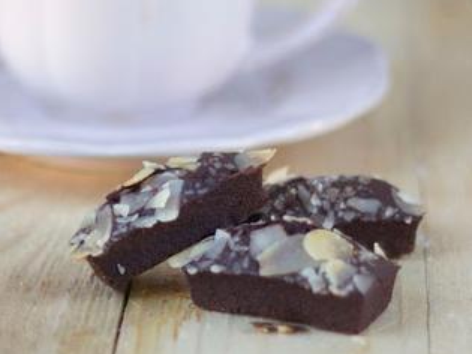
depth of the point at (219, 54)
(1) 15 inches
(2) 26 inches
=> (2)
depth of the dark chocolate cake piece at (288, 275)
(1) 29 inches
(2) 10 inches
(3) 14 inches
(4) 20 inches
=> (4)
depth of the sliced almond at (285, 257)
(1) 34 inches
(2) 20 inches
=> (2)
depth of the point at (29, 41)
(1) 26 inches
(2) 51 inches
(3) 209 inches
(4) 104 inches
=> (1)
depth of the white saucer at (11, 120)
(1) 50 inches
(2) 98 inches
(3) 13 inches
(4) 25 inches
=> (4)
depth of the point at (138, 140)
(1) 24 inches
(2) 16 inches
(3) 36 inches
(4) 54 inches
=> (1)
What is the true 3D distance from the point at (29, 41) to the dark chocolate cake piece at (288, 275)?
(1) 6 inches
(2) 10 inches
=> (1)
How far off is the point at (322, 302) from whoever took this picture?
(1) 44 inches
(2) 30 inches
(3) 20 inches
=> (3)
